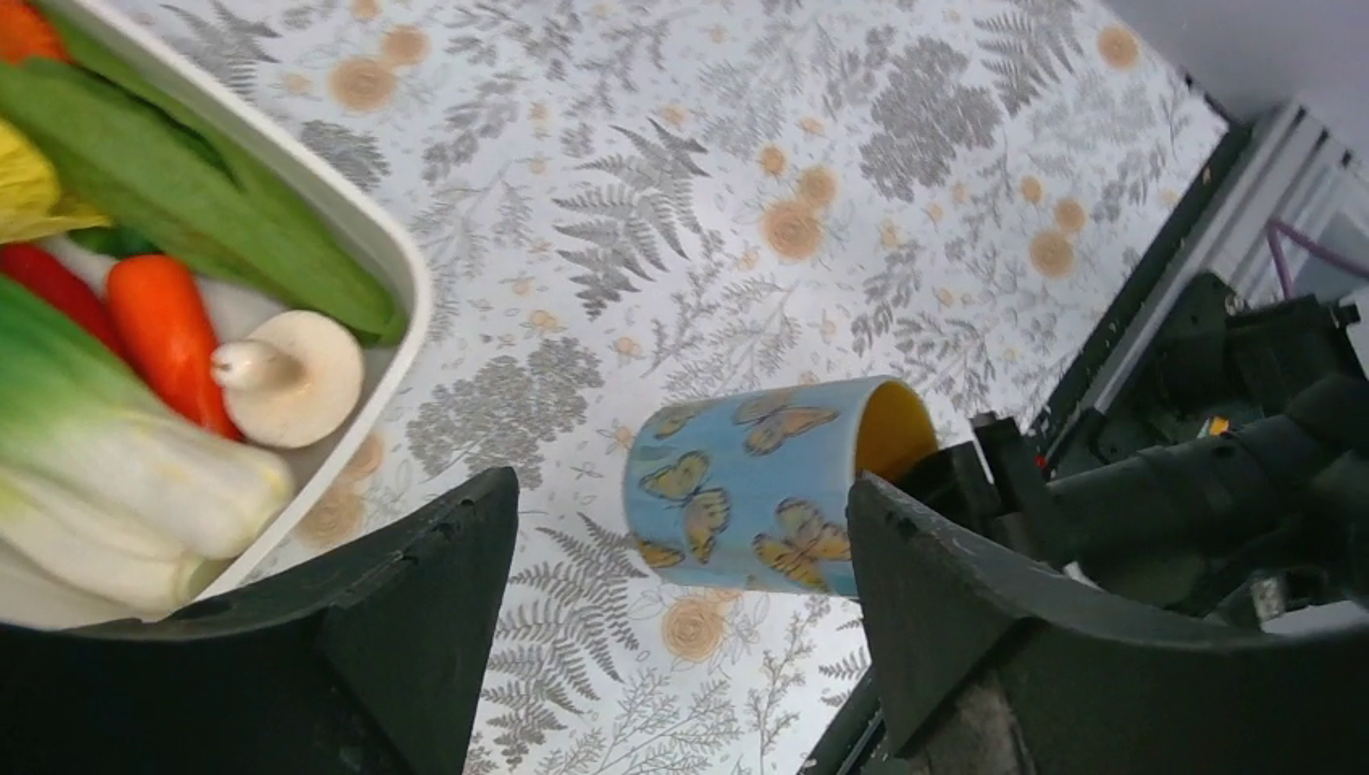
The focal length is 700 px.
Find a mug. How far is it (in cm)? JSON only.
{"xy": [748, 460], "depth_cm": 26.2}
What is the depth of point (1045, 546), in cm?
21.0
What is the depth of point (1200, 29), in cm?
63.1
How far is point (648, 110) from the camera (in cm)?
50.6
